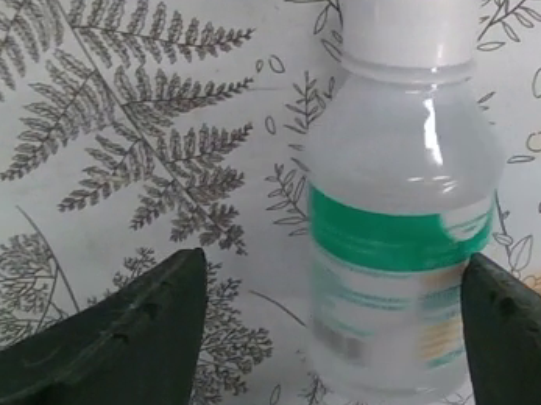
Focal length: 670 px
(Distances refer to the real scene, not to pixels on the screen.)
A straight line from pixel (198, 125) to pixel (518, 192) would be 90 mm long.
As far as I can tell, pixel (198, 125) is 183 mm from the camera.
Measured point to point, pixel (133, 45) and pixel (223, 14) are 25 mm apart.
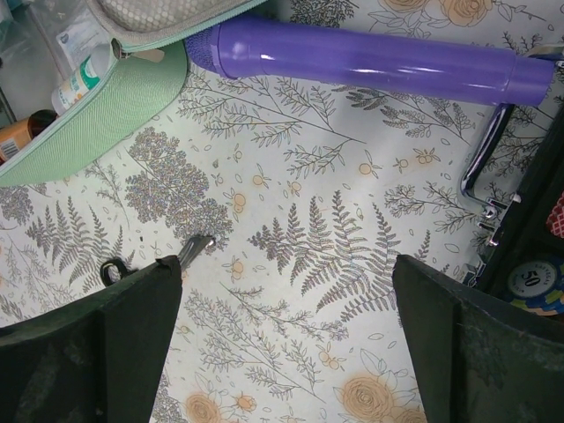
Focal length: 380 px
A straight line from pixel (238, 144) to the kit @ (101, 119) would be 109 mm long.
As far as I can tell, pixel (238, 144) is 317 mm from the camera.
Measured point to point, pixel (409, 210) and pixel (256, 55) are 151 mm apart.
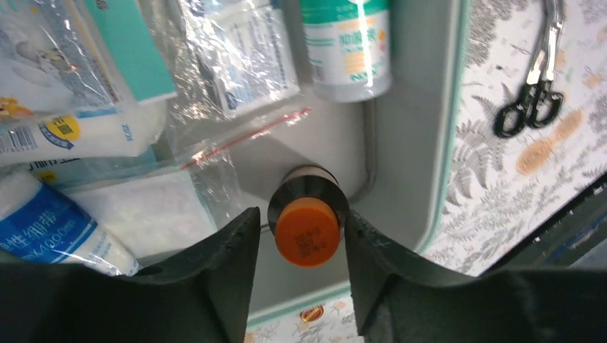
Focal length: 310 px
A straight line from the orange cap @ (308, 231) to pixel (362, 103) would be 118 mm long.
As far as I can tell, the orange cap @ (308, 231) is 132 mm from the camera.
Measured point to point, pixel (348, 51) and pixel (546, 77) are 209 mm apart.
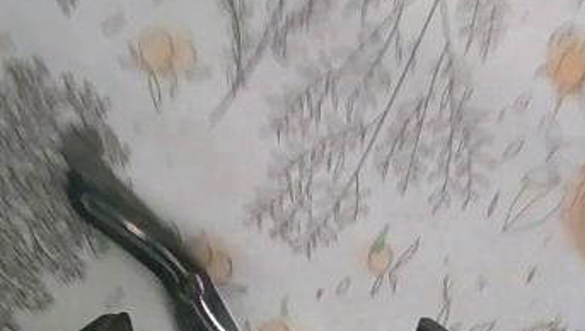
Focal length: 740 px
A straight line from pixel (452, 256) to pixel (521, 75) would be 63 mm long.
As far as I can tell, pixel (521, 75) is 244 mm from the camera.
Measured point to point, pixel (181, 307) and pixel (399, 268) are 71 mm apart.
